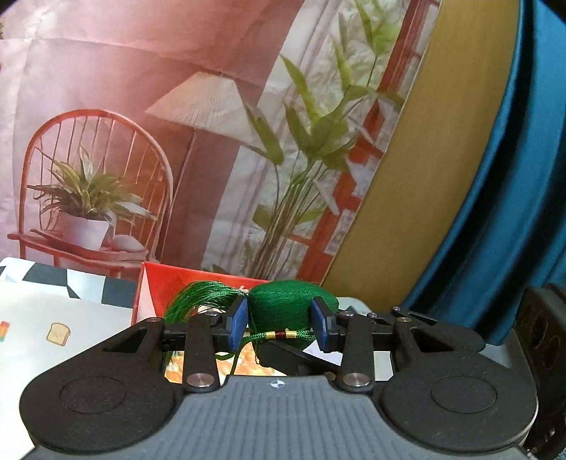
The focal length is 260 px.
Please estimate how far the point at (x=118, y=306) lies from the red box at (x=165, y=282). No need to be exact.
The distance is about 0.13m.

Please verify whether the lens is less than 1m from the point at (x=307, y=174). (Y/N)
Y.

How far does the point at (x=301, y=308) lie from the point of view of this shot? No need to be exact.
Roughly 0.14m.

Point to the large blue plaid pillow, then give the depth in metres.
I don't see the large blue plaid pillow anywhere in the frame.

